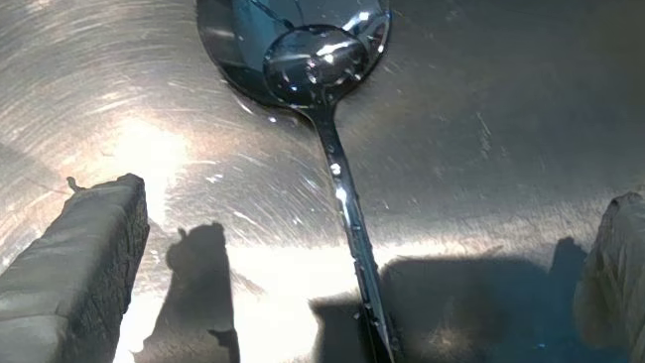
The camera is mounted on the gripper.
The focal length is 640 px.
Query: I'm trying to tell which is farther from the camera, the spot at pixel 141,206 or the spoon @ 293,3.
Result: The spoon @ 293,3.
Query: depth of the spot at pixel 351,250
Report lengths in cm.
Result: 18.6 cm.
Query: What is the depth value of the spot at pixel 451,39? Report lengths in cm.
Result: 20.1 cm.
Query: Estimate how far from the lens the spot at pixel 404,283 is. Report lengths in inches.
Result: 7.3 in.
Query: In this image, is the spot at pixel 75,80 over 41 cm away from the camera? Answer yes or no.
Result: No.
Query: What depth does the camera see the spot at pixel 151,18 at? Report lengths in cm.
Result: 19.9 cm.
